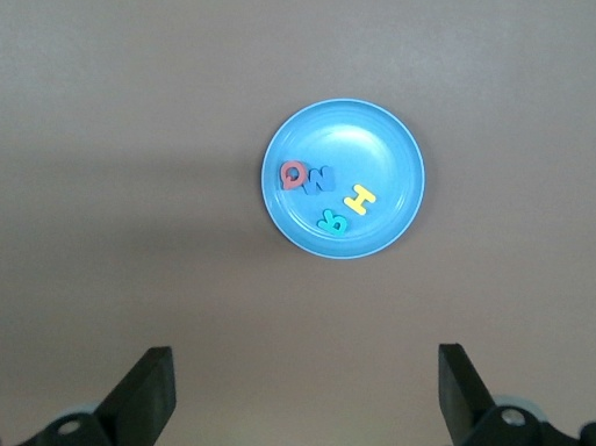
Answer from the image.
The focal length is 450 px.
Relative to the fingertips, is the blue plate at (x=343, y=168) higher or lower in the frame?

Higher.

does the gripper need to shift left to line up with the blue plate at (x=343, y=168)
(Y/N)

N.

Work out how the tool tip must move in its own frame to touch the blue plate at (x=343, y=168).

Right 22mm, up 36mm, forward 405mm.

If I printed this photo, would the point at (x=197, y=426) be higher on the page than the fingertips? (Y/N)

N.

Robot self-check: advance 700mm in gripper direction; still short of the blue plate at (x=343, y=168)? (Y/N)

N.

